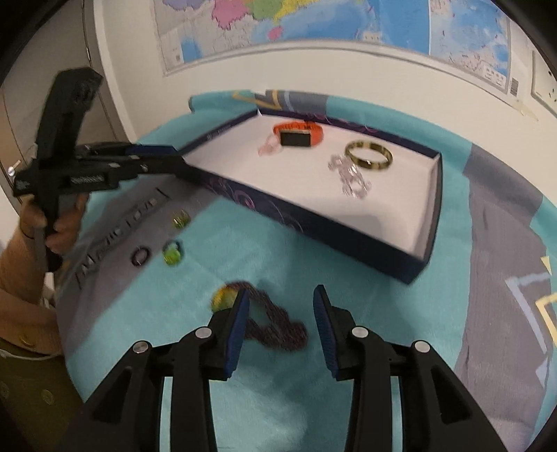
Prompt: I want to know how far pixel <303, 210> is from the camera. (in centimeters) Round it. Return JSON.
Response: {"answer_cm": 15}

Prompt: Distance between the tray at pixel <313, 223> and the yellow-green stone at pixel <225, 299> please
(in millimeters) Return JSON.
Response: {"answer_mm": 81}

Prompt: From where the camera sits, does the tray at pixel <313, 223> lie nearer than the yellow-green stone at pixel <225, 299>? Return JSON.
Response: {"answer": false}

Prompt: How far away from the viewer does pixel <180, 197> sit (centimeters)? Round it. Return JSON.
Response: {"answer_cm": 23}

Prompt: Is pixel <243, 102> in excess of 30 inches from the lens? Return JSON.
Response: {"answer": false}

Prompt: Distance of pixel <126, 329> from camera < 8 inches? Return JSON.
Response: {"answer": true}

